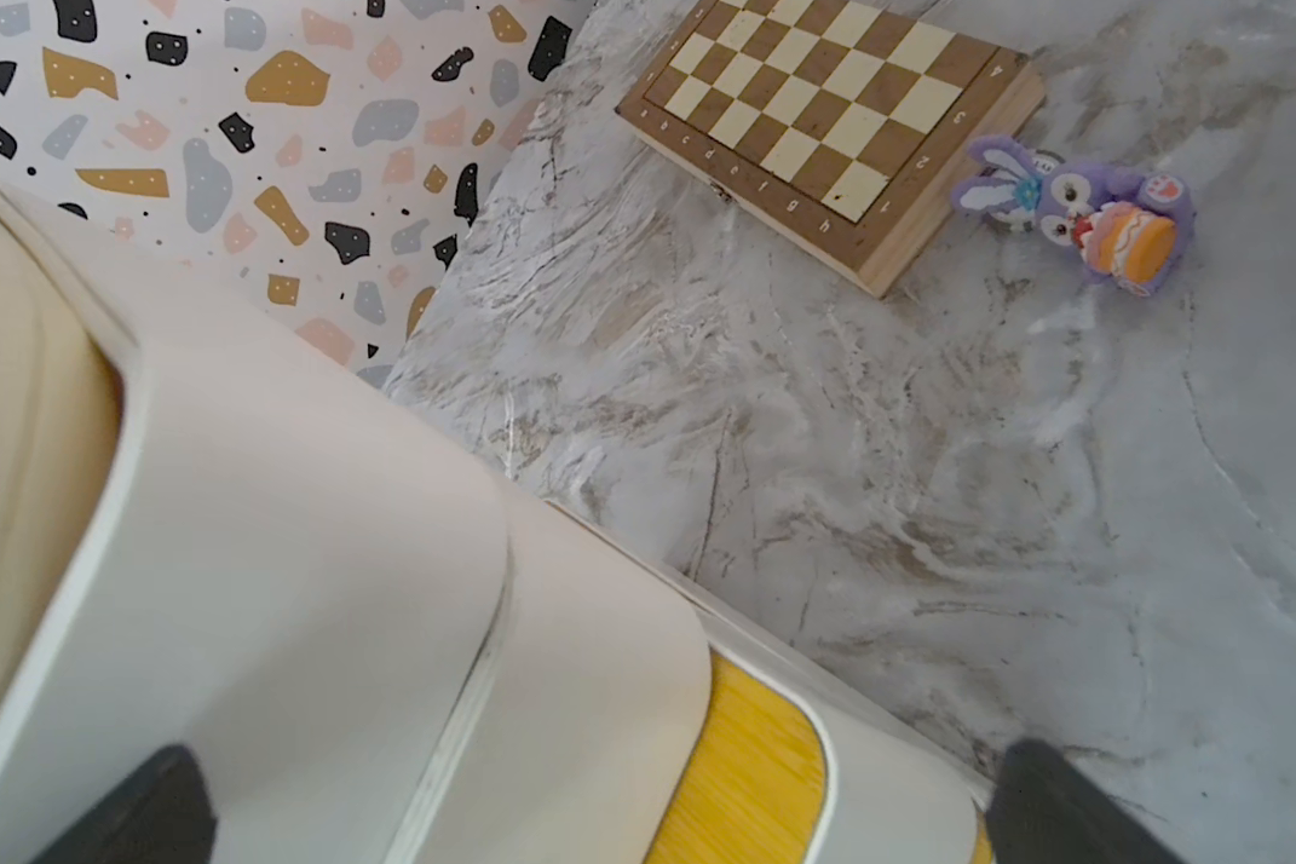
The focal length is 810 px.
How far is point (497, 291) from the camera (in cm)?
60.6
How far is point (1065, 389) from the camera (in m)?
0.327
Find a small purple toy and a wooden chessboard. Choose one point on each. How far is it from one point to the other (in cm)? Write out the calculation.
Small purple toy: at (1122, 214), depth ~ 30.4 cm
Wooden chessboard: at (807, 98), depth ~ 44.4 cm
Difference across the image ~ 11.2 cm
Depth difference = 44.4 - 30.4 = 14.0 cm
Total distance = sqrt(difference across the image**2 + depth difference**2) = sqrt(11.2**2 + 14.0**2) = 17.9 cm
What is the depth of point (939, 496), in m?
0.341
